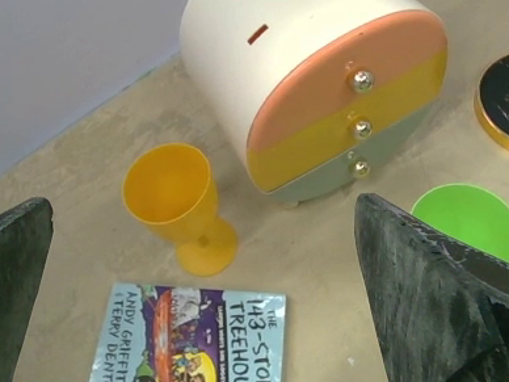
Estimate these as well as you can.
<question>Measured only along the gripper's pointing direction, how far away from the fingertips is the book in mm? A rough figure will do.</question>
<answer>About 95mm.</answer>
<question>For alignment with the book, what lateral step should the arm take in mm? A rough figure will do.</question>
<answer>35mm to the left.</answer>
